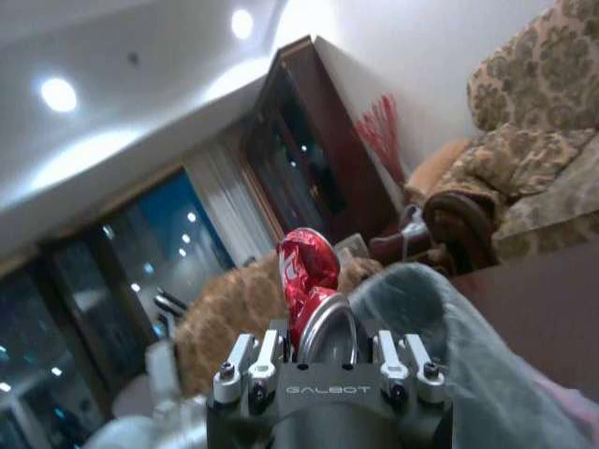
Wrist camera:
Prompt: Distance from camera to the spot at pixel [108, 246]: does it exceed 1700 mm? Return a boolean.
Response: True

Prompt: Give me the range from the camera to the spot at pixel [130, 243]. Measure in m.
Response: Approximately 3.559 m

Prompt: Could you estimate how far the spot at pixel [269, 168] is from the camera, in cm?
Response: Approximately 378.7 cm

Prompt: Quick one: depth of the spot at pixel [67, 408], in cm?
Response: Approximately 299.9 cm

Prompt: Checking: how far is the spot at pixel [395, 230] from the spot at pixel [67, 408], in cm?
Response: Approximately 339.6 cm

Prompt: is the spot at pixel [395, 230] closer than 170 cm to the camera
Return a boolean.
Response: False

